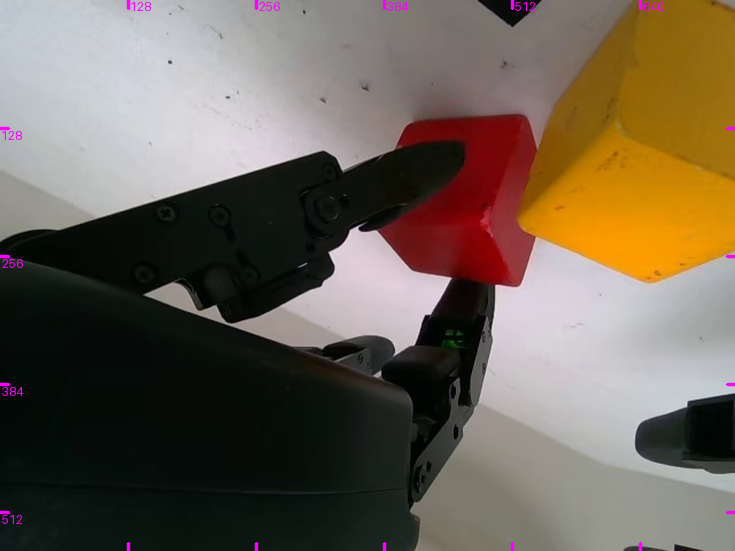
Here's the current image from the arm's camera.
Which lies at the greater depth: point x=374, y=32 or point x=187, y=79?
Point x=187, y=79 is the more distant one.

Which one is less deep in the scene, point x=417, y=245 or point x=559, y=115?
That's point x=559, y=115.

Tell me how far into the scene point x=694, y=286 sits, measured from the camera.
It's roughly 0.193 m from the lens.

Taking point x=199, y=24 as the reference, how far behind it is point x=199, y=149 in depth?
Just about 0.092 m.

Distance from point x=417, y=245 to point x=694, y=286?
That's roughly 0.133 m.

